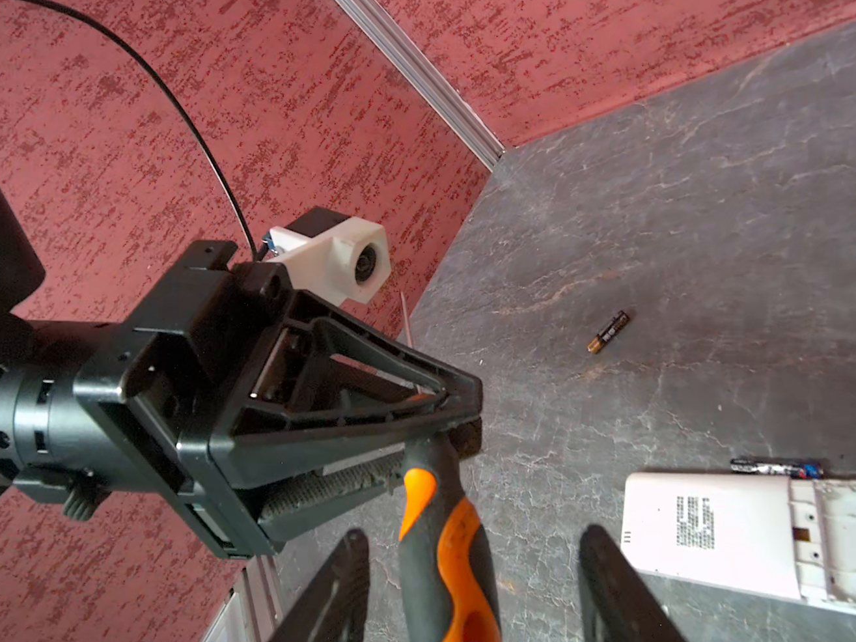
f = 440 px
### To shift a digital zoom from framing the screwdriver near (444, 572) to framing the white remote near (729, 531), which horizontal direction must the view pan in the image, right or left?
right

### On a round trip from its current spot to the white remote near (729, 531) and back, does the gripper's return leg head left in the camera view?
yes

